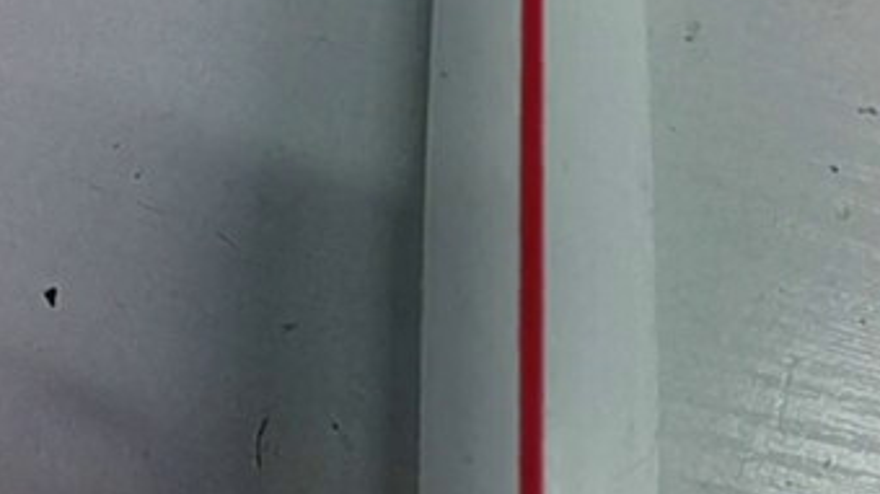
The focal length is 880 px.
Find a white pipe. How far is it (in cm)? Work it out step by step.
Location: (581, 208)
Edges: (428, 206), (650, 206)
Size in pixels = 650 − 428 = 222 px
Physical size ≈ 2.6 cm
Distance from the camera = focal length × physical size ÷ size in pixels = 880 × 2.6 ÷ 222 = 10.3 cm
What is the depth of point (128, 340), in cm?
10.8
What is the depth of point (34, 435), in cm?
10.5
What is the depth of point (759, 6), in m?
0.115
